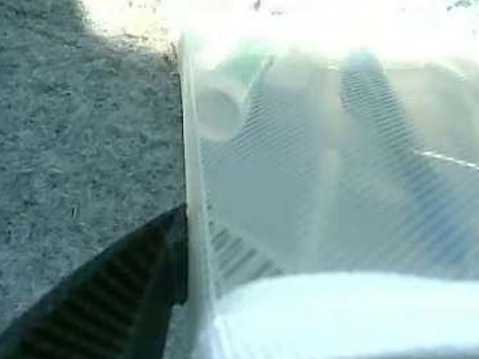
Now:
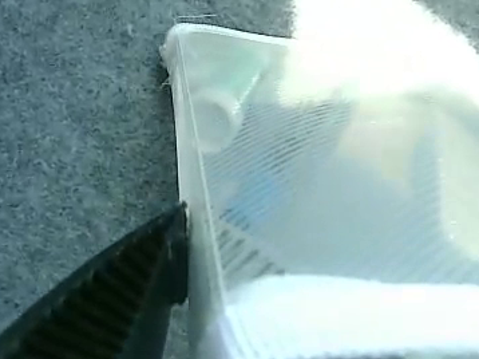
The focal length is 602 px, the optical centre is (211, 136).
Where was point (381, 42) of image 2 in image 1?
out of view
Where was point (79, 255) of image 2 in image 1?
out of view
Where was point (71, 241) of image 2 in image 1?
out of view
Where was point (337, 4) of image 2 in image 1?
out of view
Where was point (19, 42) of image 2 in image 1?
out of view
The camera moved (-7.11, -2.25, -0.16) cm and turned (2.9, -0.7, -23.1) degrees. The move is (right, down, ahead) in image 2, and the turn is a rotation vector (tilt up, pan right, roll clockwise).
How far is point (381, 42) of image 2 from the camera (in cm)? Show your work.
In image 1: out of view, so can't triangulate
Estimated depth ≈ 28.5 cm
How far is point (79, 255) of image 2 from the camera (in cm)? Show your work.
In image 1: out of view, so can't triangulate
Estimated depth ≈ 26.5 cm
